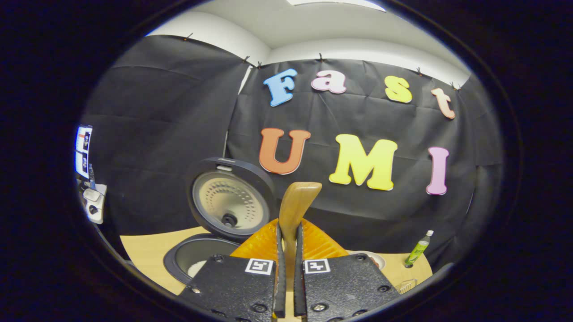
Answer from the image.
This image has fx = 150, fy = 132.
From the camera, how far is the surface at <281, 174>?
Maybe 33.2 inches.
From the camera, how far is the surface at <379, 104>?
Maybe 27.5 inches.
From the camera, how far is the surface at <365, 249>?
Maybe 23.5 inches.
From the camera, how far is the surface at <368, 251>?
Maybe 23.1 inches.
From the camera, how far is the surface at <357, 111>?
Maybe 29.4 inches.
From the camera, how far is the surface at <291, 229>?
Maybe 4.6 inches.
